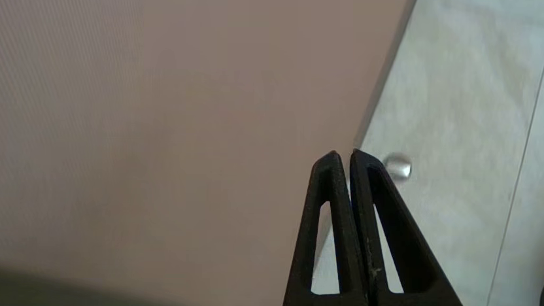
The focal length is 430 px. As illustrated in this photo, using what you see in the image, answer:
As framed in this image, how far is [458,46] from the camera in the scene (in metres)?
0.93

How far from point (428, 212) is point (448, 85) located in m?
0.30

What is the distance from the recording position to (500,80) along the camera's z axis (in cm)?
87.3

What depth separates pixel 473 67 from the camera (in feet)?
2.95

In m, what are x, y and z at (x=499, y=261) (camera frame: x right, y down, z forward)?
(0.401, 0.191, 0.697)

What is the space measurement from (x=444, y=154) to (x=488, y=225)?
0.16 metres

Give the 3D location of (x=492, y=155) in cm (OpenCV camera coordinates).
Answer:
(43.4, 0.4, 79.5)

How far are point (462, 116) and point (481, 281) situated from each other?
0.34 metres

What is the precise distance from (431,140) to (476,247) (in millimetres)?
232

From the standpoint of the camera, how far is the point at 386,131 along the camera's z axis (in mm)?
861

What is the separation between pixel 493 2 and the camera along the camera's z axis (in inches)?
38.33

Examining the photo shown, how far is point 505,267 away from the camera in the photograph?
2.266 feet

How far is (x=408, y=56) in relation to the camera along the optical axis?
93.8 cm

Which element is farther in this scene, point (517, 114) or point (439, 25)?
point (439, 25)

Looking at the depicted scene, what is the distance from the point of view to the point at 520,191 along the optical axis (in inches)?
29.35

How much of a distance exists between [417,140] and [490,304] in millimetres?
338

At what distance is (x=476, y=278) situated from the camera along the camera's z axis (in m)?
0.69

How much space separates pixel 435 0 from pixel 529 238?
603 mm

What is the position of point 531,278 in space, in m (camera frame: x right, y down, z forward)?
(0.449, 0.217, 0.674)
